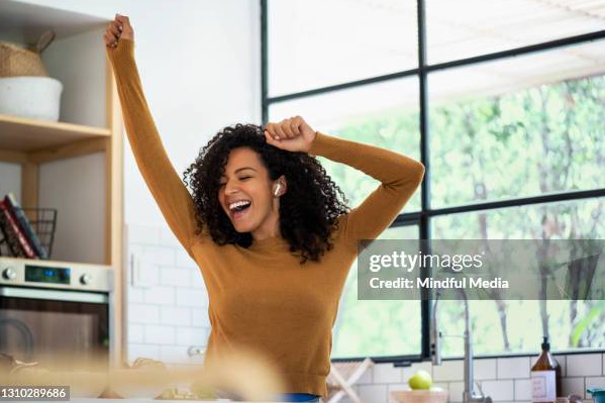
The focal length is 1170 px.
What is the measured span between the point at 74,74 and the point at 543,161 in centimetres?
218

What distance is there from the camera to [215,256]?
2674 millimetres

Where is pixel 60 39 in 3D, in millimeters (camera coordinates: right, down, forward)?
(-1139, -759, 5476)

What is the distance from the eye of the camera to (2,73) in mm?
5007

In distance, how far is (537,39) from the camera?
16.6 feet

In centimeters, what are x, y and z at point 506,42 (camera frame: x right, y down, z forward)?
(91, -70, 517)

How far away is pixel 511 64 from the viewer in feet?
16.9

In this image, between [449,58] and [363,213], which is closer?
[363,213]

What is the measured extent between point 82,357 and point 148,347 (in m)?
0.38

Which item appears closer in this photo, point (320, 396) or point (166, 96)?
point (320, 396)

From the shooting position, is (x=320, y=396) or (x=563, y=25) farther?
(x=563, y=25)

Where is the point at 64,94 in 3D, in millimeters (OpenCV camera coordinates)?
(-1114, -500, 5445)

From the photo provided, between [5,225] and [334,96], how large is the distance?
1.75 metres

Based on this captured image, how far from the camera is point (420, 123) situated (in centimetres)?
530

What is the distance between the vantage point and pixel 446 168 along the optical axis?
5.20 meters

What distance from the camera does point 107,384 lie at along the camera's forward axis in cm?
211

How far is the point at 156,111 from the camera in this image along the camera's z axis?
5441 millimetres

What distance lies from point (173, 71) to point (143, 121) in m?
2.83

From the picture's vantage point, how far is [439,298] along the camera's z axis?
5.12 m

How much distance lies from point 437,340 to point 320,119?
4.79 feet

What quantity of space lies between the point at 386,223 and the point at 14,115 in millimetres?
2645
